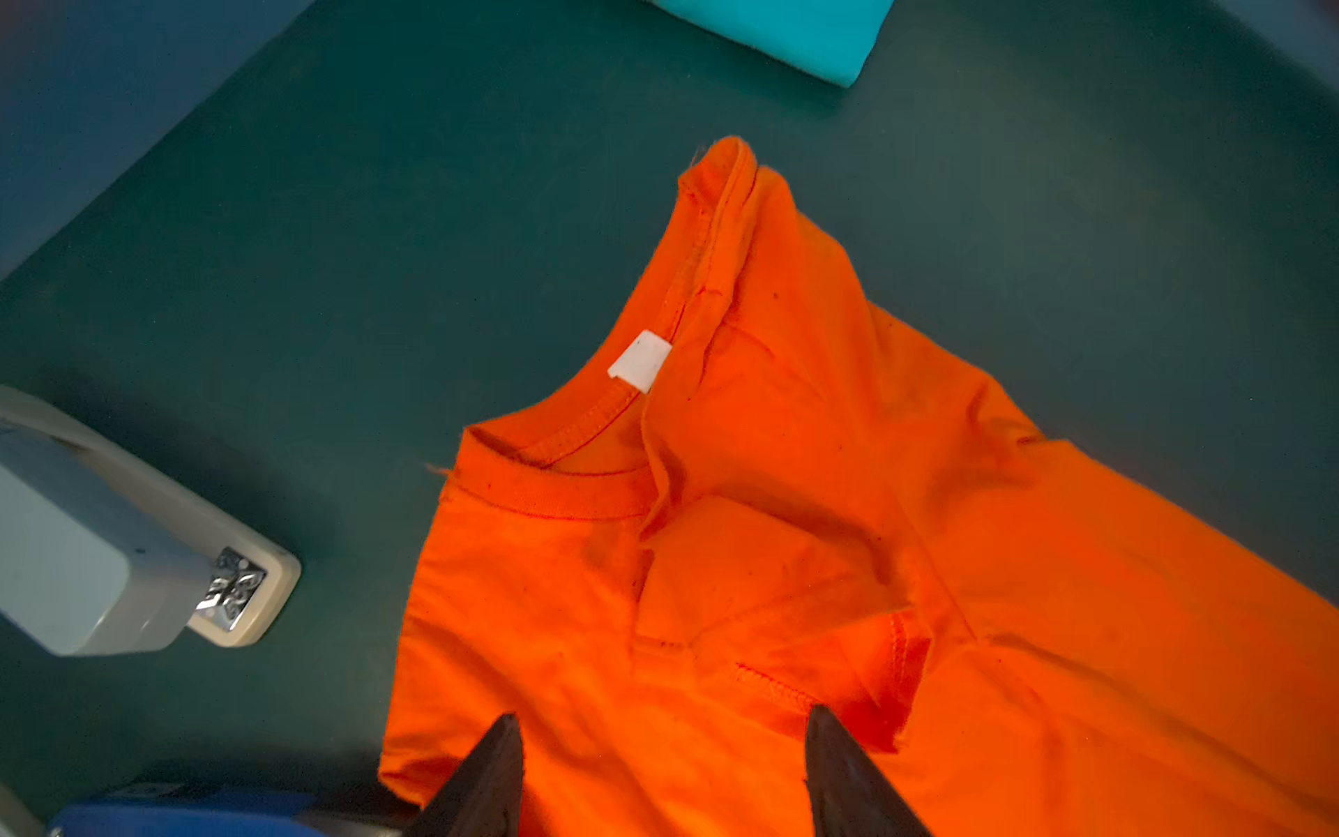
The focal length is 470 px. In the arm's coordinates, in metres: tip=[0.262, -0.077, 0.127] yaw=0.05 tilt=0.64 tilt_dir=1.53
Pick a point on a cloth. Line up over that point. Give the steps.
Cloth: pixel (820, 36)
Going straight down, the gripper lands at: (643, 601)
Error right in the picture ≈ 0.093 m
Error up in the picture ≈ 0.272 m
Picture right, in the arm's axes = (cos(yaw), sin(yaw)) = (cos(0.05), sin(0.05)) = (0.999, 0.050)
Picture up, in the arm's axes = (-sin(yaw), cos(yaw)) = (-0.050, 0.999)
Move = error right × picture right + error up × picture up = 0.093 × (0.999, 0.050) + 0.272 × (-0.050, 0.999) = (0.079, 0.276) m
Goal = tip + move = (0.262, -0.077) + (0.079, 0.276) = (0.341, 0.199) m
Length of the move = √(0.079² + 0.276²) = 0.287 m
Lined up already (within 0.02 m)? 0.287 ≥ 0.02, so no
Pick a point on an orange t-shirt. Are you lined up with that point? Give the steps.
Orange t-shirt: pixel (1123, 716)
Going straight down, the gripper lands at: (643, 601)
Error right in the picture ≈ 0.223 m
Error up in the picture ≈ -0.052 m
Picture right, in the arm's axes = (cos(yaw), sin(yaw)) = (cos(0.05), sin(0.05)) = (0.999, 0.050)
Picture up, in the arm's axes = (-sin(yaw), cos(yaw)) = (-0.050, 0.999)
Move = error right × picture right + error up × picture up = 0.223 × (0.999, 0.050) + (-0.052) × (-0.050, 0.999) = (0.225, -0.041) m
Goal = tip + move = (0.262, -0.077) + (0.225, -0.041) = (0.487, -0.118) m
Length of the move = √(0.225² + (-0.041)²) = 0.229 m
Lined up (within 0.02 m)? 0.229 ≥ 0.02, so no
